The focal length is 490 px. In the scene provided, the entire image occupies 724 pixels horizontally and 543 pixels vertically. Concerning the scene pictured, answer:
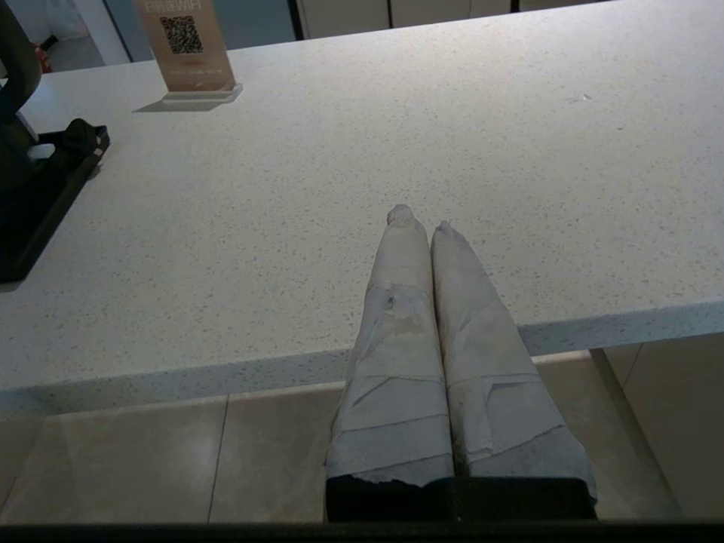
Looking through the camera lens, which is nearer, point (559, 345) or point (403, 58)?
point (559, 345)

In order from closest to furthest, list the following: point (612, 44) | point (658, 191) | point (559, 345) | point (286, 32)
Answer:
point (559, 345) < point (658, 191) < point (612, 44) < point (286, 32)

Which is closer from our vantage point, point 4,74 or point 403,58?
point 4,74

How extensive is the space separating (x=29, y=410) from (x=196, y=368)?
0.405 ft

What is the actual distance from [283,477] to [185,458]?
10.28 inches

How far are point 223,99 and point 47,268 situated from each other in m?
0.286

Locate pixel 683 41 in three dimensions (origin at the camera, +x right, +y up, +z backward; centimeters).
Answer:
(39.1, 28.0, -56.5)

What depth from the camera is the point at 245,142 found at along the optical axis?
498mm

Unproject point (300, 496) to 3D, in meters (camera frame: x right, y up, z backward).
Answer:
(-0.144, -0.528, -1.137)

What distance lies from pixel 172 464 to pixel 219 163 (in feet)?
3.297

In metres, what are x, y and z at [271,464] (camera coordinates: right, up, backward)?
(-0.222, -0.476, -1.199)

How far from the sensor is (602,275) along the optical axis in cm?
31.9

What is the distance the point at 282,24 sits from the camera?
1.701 m

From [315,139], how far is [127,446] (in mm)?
1114

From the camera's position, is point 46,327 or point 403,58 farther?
point 403,58

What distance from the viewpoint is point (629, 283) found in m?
0.311

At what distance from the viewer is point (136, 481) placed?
119.6 centimetres

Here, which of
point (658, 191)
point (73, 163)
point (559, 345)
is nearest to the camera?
point (559, 345)

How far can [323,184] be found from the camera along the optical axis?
0.430 meters

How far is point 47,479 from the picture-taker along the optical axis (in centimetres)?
119.9

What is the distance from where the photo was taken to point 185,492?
1167 mm

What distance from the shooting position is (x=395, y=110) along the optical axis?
1.702ft

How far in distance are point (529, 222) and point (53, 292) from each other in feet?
1.170
